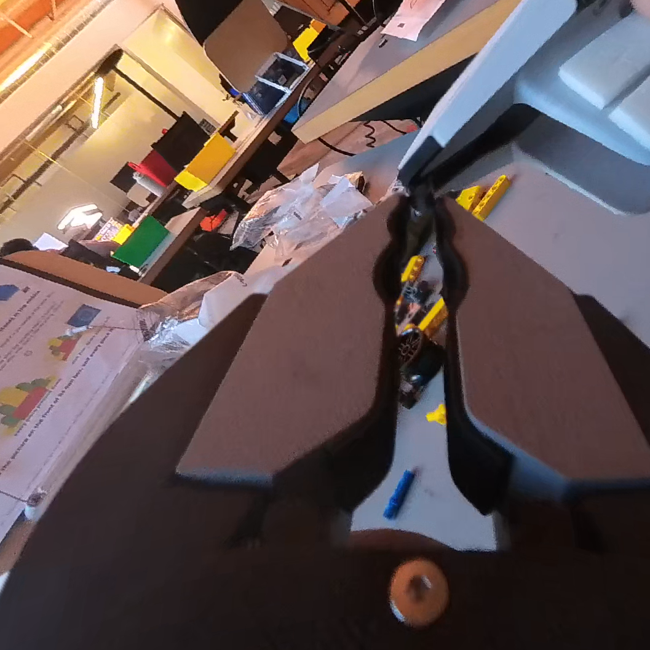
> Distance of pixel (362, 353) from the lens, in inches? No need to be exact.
3 in
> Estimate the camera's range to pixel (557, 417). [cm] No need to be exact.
7 cm
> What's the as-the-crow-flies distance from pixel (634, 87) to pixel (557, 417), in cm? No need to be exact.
9 cm
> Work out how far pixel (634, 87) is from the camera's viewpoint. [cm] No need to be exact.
10 cm
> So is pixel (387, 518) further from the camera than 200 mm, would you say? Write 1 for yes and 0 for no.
1
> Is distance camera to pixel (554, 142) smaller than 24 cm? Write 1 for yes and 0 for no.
1
